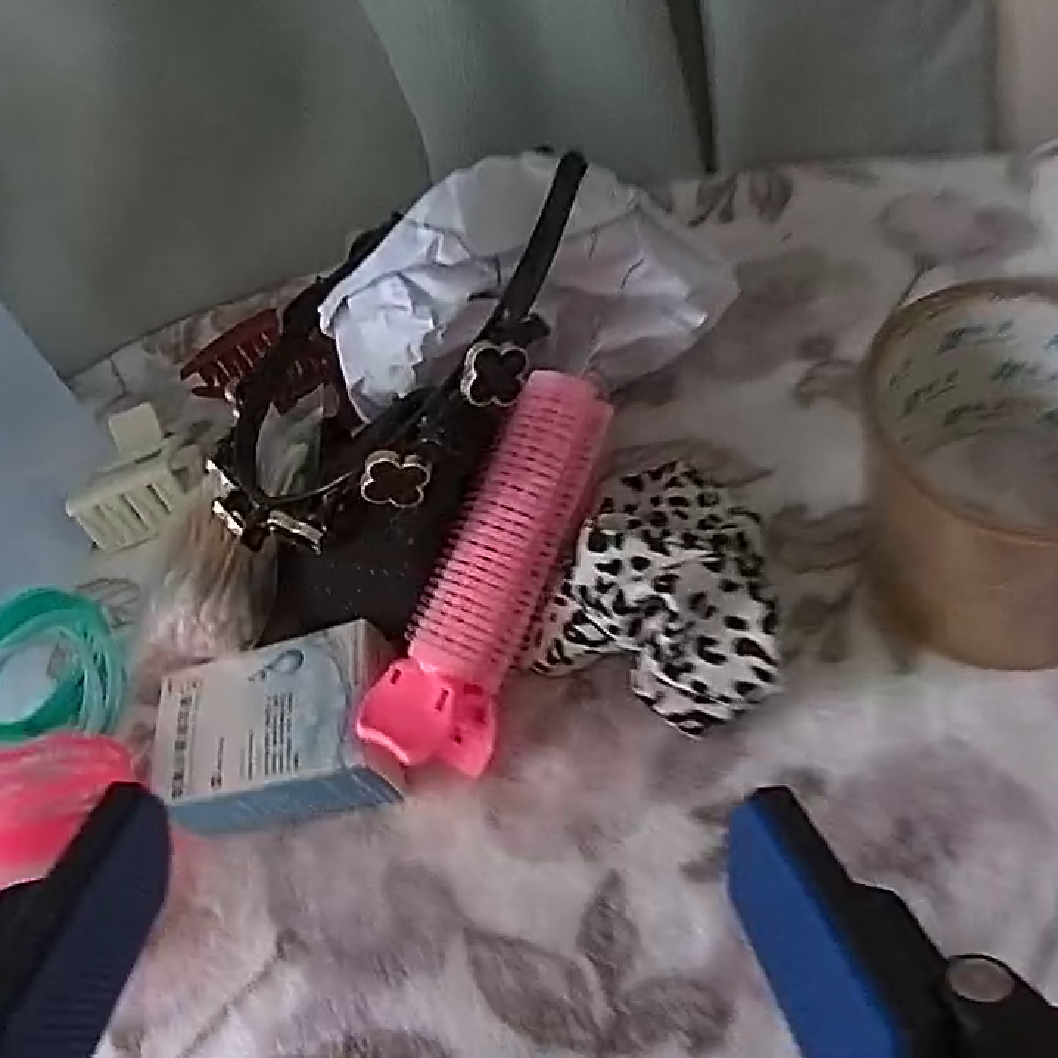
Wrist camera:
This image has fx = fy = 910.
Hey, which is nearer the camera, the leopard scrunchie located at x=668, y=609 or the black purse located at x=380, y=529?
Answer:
leopard scrunchie
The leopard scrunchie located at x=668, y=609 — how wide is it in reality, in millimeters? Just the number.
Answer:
52
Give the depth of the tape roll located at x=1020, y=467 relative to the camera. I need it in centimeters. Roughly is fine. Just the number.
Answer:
20
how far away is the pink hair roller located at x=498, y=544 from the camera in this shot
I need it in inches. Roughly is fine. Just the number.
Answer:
9
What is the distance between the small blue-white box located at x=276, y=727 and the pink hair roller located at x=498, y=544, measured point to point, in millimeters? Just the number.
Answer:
73
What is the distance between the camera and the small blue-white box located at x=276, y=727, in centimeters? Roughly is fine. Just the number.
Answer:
23
